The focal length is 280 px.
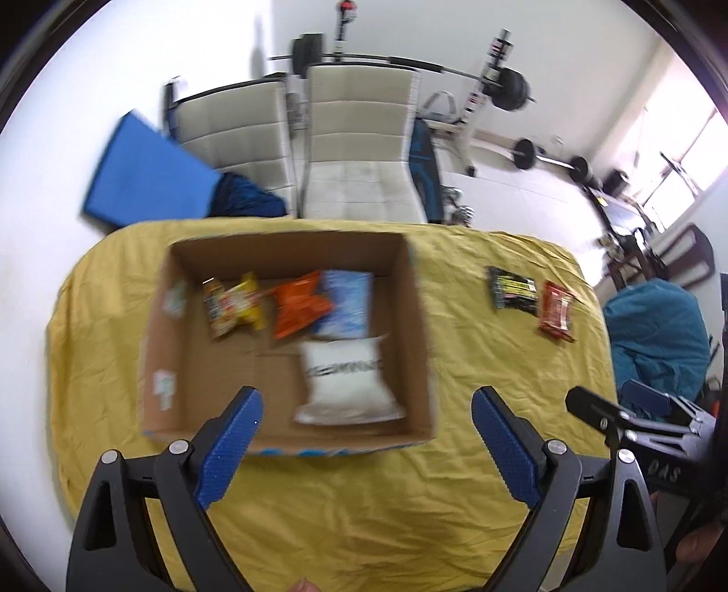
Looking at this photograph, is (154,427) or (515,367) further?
(515,367)

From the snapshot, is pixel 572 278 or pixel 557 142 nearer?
pixel 572 278

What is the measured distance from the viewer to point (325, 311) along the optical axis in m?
0.356

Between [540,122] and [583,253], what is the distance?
119.3 cm

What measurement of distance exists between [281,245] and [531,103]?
2.406m

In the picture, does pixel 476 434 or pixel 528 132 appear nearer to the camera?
pixel 476 434

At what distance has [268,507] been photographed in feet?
0.937

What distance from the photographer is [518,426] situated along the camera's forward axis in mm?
82

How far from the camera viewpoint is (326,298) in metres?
0.370

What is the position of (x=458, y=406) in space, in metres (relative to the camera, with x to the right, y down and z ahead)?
(0.135, 0.142, 0.371)

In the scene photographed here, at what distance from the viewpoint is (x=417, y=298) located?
318 millimetres

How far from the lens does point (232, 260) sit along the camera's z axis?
1.168ft

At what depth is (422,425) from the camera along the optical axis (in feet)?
0.933

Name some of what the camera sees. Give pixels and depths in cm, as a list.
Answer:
- blue packet (345, 305): 36.1 cm
- yellow snack bag (234, 305): 33.9 cm
- open cardboard box (419, 318): 31.2 cm
- white pouch (345, 382): 30.9 cm
- orange packet (298, 305): 34.8 cm
- red packet (556, 311): 43.0 cm

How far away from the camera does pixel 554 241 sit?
1.547 metres

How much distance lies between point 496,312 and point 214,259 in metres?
0.452

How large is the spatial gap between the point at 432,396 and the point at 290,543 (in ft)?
0.934

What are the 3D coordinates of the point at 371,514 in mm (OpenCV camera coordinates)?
(8, 274, 298)
